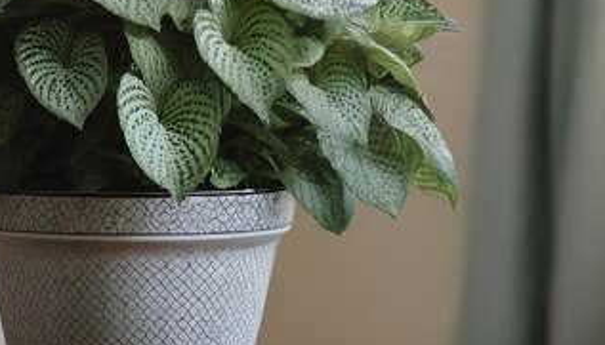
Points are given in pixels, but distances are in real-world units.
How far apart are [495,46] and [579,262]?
38 cm

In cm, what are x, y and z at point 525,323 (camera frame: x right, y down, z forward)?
(33, 22, 234)

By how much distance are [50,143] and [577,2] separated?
1236mm

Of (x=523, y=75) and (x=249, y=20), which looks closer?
(x=249, y=20)

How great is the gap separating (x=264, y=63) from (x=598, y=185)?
114 centimetres

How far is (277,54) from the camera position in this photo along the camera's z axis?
1103mm

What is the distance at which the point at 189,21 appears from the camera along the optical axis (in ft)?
3.66

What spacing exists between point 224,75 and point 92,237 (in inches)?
6.2

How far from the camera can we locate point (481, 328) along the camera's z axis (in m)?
2.40

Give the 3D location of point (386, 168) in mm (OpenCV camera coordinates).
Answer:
(62, -3, 1163)

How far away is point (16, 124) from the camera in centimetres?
114

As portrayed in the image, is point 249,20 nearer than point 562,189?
Yes

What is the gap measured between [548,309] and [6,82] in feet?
4.29

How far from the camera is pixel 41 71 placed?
3.55 ft

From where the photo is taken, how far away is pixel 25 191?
1142 millimetres

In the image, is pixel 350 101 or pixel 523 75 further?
pixel 523 75

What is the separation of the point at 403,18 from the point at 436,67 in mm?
1323

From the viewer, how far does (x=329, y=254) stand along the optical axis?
2846 mm

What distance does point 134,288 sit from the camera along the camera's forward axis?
1133 millimetres

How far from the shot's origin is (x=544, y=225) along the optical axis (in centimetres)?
233

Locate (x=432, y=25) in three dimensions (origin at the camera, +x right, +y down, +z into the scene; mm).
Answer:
(102, -116, 1237)
